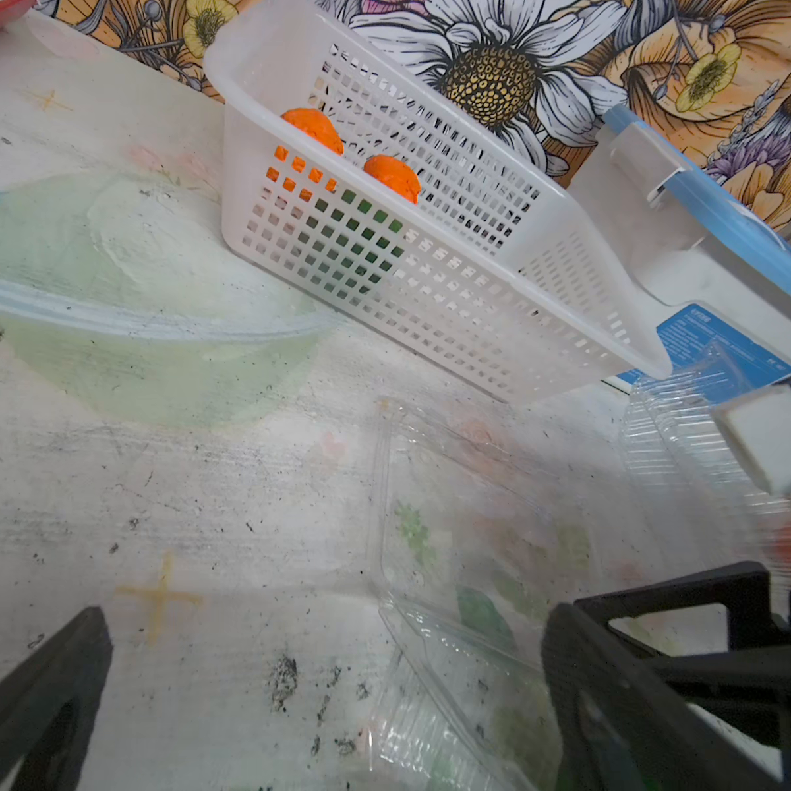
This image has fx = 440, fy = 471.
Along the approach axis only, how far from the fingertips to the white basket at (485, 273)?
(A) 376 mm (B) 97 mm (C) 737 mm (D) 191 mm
(D)
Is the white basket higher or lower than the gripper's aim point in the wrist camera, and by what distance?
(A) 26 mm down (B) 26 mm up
(B)
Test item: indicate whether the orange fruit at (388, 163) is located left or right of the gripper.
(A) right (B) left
(A)
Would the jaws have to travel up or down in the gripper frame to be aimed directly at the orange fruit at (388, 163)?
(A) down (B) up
(B)
